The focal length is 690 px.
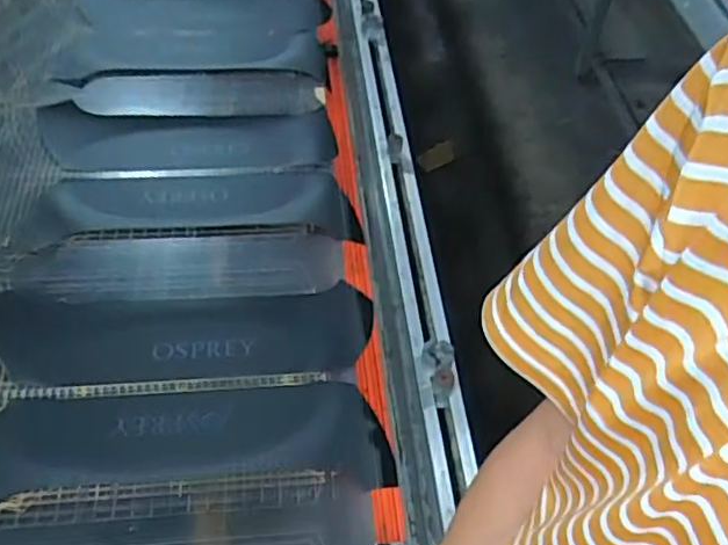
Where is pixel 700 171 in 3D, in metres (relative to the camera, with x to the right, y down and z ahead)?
(0.128, -0.038, 0.267)

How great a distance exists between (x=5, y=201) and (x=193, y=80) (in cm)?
39.8

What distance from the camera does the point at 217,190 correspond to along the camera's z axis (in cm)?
109.0

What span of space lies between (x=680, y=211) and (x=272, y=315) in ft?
2.278

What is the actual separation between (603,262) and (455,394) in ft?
1.550

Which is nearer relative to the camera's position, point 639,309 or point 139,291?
point 639,309

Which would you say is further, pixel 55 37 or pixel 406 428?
pixel 55 37

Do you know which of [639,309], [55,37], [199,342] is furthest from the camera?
[55,37]

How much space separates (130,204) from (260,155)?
0.215 m

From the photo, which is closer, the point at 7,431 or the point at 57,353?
the point at 7,431

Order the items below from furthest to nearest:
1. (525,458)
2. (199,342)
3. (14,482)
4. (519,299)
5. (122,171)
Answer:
(122,171) → (199,342) → (14,482) → (525,458) → (519,299)

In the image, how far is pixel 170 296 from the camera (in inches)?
37.57

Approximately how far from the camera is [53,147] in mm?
1145

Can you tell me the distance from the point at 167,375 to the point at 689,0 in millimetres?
1237

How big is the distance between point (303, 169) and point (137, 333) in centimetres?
38.8

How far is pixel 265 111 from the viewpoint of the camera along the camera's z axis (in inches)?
48.40

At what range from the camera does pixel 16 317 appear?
92.5 cm

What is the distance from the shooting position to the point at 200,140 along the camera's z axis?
115.9 cm

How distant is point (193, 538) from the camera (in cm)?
72.0

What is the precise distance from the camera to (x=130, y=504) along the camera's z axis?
743mm

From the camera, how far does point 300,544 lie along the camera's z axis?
0.720 m

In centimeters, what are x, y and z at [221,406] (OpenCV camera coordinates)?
(-17.3, 16.4, 83.0)

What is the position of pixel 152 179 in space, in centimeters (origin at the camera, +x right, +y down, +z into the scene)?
(-33.0, -14.1, 111.6)
